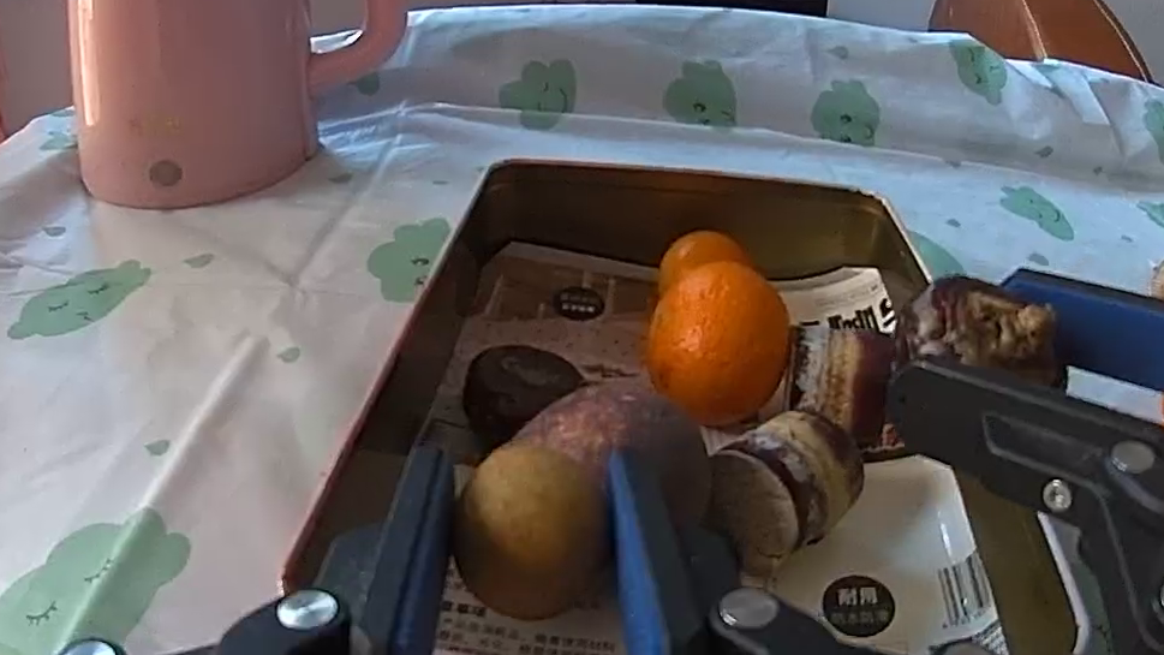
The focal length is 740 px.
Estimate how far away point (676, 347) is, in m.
0.197
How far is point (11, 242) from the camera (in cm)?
29.5
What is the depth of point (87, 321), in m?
0.256
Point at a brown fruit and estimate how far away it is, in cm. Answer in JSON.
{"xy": [532, 523], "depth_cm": 10.4}
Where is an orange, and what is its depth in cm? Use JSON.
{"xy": [718, 327], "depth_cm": 19.4}
